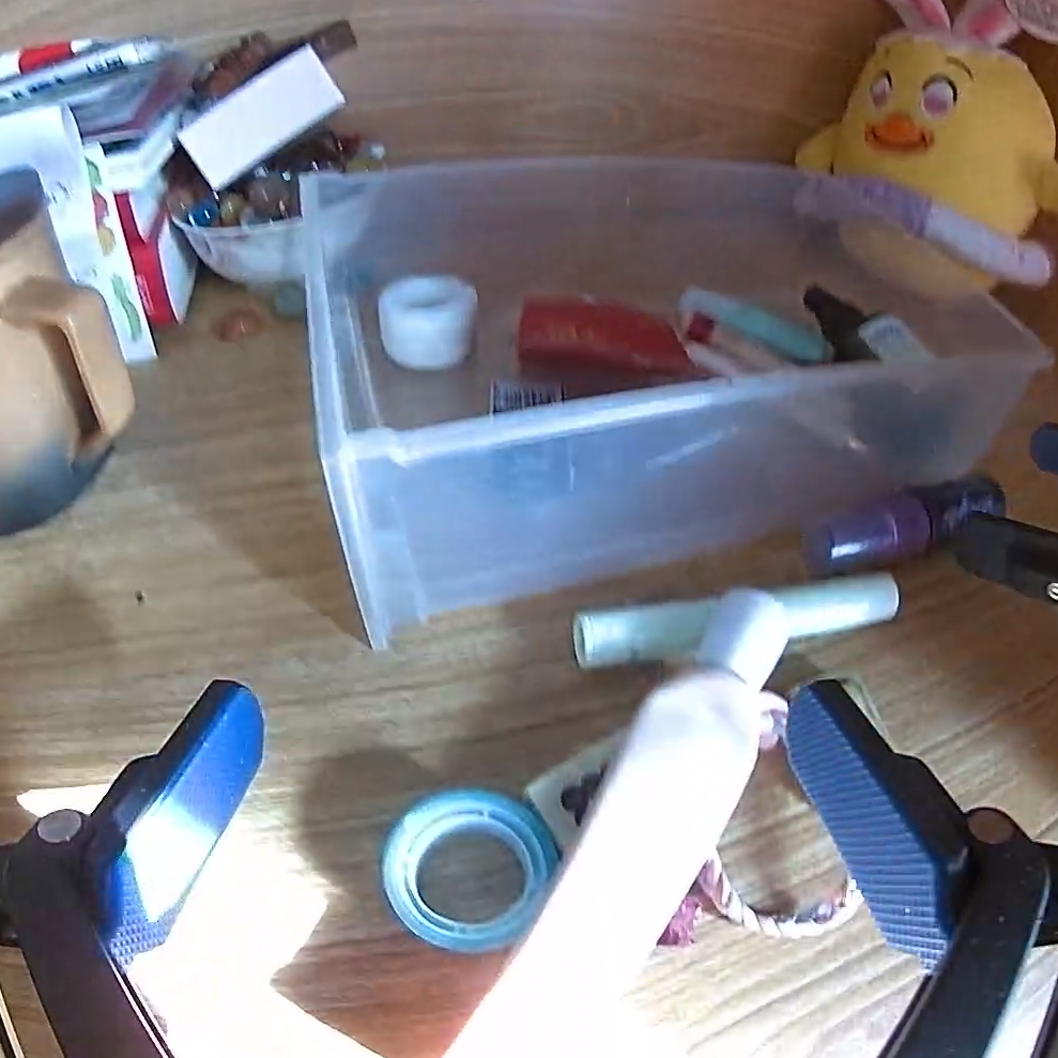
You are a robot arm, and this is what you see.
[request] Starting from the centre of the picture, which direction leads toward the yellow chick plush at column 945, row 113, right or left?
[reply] Right
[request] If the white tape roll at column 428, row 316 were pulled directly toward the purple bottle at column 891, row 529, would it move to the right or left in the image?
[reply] Right
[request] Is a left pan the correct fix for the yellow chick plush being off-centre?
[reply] No
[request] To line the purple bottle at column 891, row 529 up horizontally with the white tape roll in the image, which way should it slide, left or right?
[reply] Left
